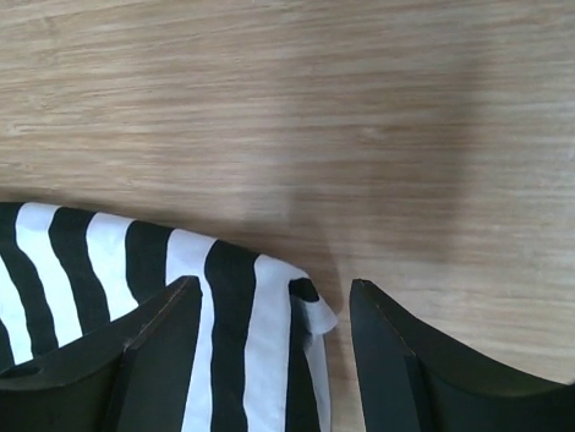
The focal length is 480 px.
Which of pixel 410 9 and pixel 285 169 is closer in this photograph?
pixel 410 9

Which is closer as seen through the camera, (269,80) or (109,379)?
(109,379)

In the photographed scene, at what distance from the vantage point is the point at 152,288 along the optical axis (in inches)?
7.35

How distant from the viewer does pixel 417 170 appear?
151 mm

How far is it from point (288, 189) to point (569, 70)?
9.0cm

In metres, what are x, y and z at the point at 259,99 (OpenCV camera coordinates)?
(-0.009, -0.039, 0.161)

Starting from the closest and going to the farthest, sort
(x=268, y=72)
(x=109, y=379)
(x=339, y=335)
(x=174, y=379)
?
(x=109, y=379), (x=174, y=379), (x=268, y=72), (x=339, y=335)

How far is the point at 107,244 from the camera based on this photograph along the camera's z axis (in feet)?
0.624

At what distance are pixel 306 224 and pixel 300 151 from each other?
27 mm

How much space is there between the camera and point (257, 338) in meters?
0.164

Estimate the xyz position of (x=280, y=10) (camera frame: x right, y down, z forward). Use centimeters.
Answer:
(-0.2, -6.3, 14.9)

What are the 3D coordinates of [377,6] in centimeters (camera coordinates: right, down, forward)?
(2.6, -6.0, 13.9)

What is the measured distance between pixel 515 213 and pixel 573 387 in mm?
113

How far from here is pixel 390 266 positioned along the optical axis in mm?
165

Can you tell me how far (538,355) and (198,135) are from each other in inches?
5.48

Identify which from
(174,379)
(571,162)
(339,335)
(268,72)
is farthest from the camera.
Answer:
(339,335)

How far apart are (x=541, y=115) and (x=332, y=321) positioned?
9.3cm

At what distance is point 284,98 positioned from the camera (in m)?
0.158

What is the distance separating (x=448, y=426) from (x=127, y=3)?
0.539 ft

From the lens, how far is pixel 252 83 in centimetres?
16.0

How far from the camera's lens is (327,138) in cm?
15.8

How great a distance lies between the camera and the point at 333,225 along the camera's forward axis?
0.552ft

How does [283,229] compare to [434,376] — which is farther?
[283,229]
